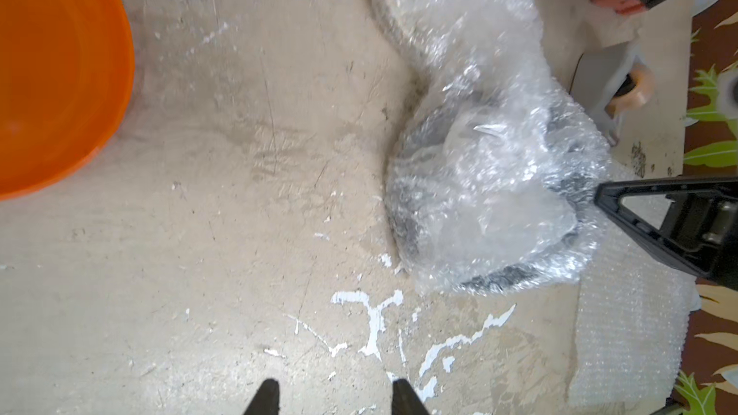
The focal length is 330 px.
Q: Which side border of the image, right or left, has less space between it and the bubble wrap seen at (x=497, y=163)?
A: right
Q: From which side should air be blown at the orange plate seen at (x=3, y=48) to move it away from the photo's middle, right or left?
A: right
